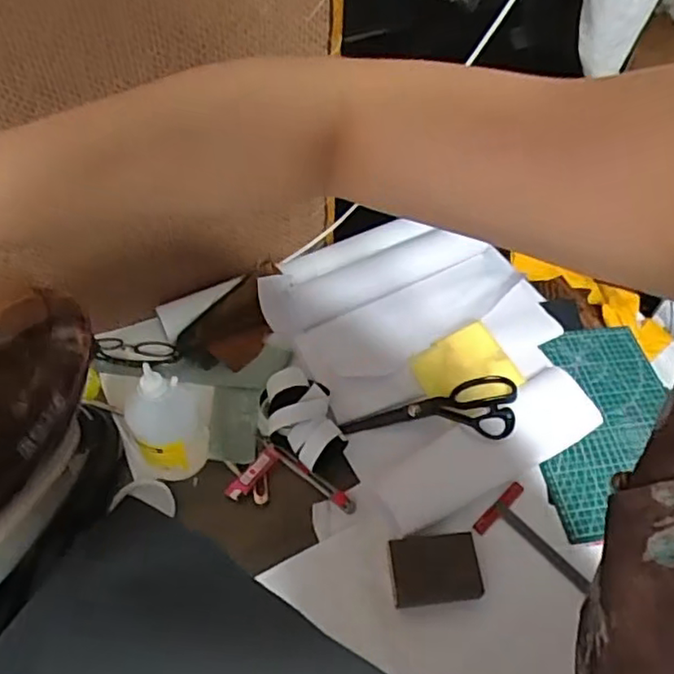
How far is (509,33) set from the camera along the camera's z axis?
0.903 meters

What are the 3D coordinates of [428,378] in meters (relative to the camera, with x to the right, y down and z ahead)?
(0.122, 0.055, 0.832)

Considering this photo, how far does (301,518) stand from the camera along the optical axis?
0.731m

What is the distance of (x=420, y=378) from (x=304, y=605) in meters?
0.318

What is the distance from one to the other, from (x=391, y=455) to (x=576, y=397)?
265 millimetres

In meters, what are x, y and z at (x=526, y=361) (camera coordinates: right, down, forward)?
(0.269, 0.035, 0.883)

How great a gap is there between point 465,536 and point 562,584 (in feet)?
0.389

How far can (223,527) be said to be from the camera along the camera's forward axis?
71.9cm

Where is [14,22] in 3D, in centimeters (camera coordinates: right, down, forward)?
(-29.2, -28.4, 56.7)

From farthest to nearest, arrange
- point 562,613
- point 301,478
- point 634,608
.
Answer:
point 301,478 → point 562,613 → point 634,608

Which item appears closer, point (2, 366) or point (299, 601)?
point (2, 366)

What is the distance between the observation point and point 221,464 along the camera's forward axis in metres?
0.759

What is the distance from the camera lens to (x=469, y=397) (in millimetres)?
807

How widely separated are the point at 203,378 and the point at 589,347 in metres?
0.542

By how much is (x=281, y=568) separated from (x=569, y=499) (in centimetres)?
35.8

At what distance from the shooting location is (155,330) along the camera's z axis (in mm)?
877

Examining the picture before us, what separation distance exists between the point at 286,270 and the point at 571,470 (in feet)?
1.527

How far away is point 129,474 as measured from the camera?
76.6 cm

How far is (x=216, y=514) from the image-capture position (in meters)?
0.727

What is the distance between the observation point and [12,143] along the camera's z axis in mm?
283

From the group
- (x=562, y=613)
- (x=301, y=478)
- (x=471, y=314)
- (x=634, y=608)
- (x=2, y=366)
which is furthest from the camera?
(x=471, y=314)

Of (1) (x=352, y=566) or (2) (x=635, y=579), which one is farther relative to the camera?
(1) (x=352, y=566)

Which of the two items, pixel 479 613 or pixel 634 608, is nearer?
pixel 634 608
